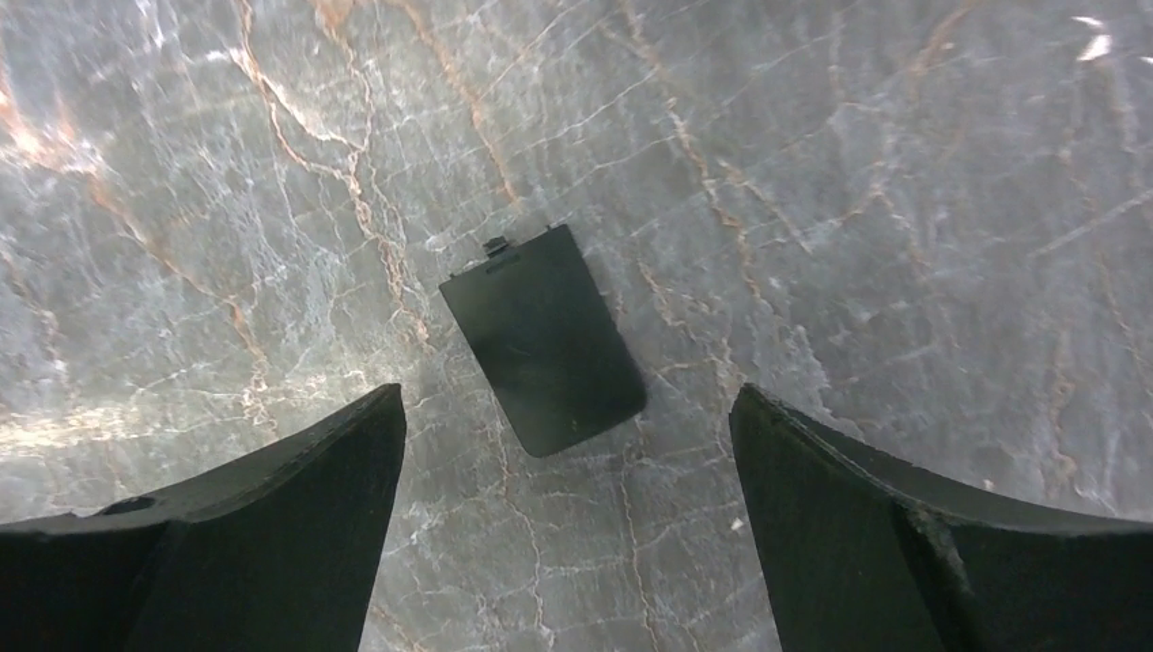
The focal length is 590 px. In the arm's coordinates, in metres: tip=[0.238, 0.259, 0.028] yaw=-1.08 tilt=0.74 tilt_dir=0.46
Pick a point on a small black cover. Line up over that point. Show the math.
Small black cover: pixel (526, 304)
Going straight down, the gripper lands at: (566, 382)
Error right in the picture ≈ -0.010 m
Error up in the picture ≈ 0.021 m
Picture right, in the arm's axes = (cos(yaw), sin(yaw)) = (cos(-1.08), sin(-1.08)) = (0.471, -0.882)
Picture up, in the arm's axes = (-sin(yaw), cos(yaw)) = (0.882, 0.471)
Move = error right × picture right + error up × picture up = -0.010 × (0.471, -0.882) + 0.021 × (0.882, 0.471) = (0.014, 0.019) m
New position = tip + move = (0.238, 0.259) + (0.014, 0.019) = (0.252, 0.278) m
Distance to move = √(0.014² + 0.019²) = 0.024 m
Already lined up (within 0.02 m)? 0.024 ≥ 0.02, so no
